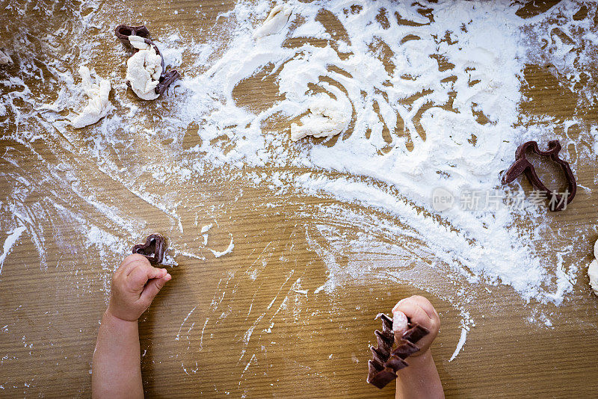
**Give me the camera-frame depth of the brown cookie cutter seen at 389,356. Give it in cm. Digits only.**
42.4

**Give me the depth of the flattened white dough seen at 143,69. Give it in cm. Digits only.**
43.3

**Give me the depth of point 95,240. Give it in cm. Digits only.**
44.9

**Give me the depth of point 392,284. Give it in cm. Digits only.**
45.0

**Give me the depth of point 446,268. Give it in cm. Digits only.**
45.1

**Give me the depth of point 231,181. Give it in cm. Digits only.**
44.9

